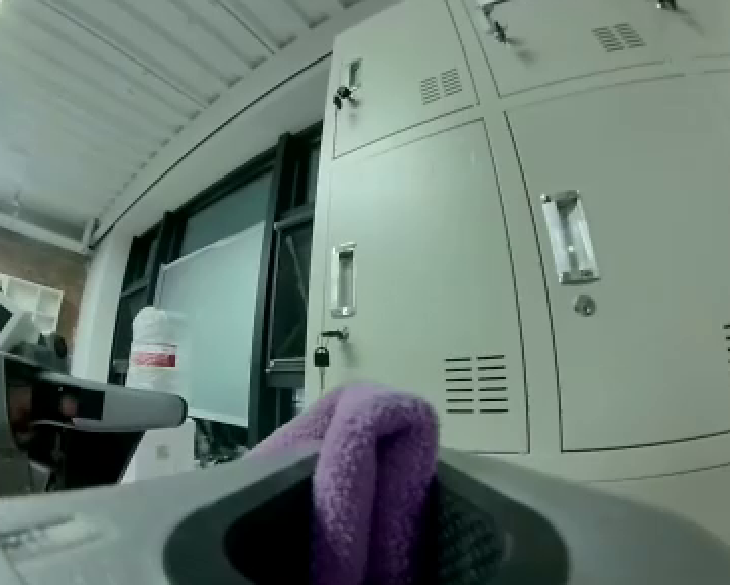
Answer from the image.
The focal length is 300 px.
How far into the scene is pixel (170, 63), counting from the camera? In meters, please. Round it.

1.55

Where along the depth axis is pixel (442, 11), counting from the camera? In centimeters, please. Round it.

48

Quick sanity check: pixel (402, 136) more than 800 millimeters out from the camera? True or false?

False

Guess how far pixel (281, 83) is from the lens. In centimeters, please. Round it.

162

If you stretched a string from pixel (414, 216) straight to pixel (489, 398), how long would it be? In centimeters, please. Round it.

25

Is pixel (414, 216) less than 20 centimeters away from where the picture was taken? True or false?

False

